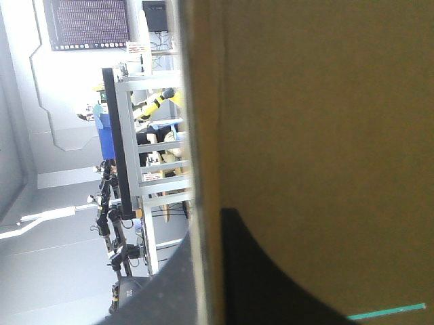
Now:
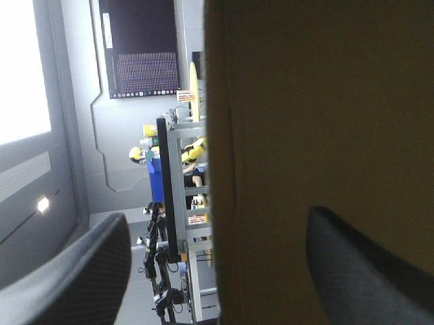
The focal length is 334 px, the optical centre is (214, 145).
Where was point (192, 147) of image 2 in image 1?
[146, 103]
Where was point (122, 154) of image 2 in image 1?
[68, 110]
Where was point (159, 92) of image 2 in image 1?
[107, 44]
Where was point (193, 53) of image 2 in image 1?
[143, 2]
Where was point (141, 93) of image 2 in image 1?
[87, 46]
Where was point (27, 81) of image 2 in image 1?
out of view
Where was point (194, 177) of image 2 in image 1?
[148, 135]
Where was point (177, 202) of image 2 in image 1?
[129, 159]
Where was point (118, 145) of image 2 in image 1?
[64, 101]
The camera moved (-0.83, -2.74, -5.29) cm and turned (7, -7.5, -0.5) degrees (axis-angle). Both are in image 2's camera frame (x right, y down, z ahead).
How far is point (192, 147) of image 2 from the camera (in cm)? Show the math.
Match in image 1: (146, 103)
Lens distortion: small
With the camera's turn undone = (146, 103) rotated by (-7, 7.5, 0.5) degrees = (191, 144)
Disparity in y = 144 - 147 = -3 px, too small to triangulate
Estimated depth ≈ 339.3 cm
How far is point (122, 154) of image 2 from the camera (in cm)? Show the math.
Match in image 1: (68, 110)
Lens distortion: small
With the camera's turn undone = (68, 110) rotated by (-7, 7.5, 0.5) degrees = (118, 151)
Disparity in x = 118 - 122 = -4 px, too small to triangulate
Estimated depth ≈ 478.3 cm
